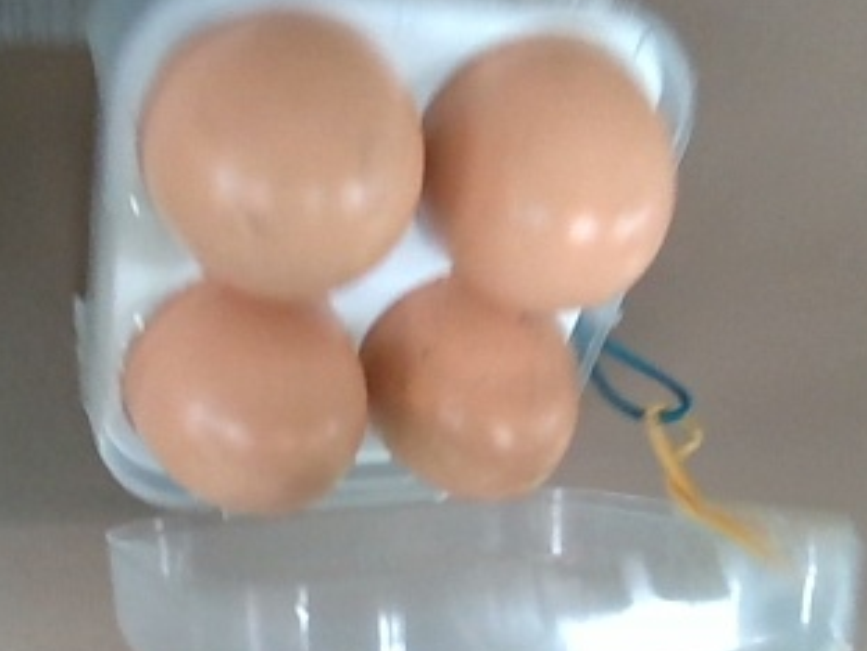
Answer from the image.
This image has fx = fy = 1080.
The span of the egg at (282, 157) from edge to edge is 4.3 centimeters.
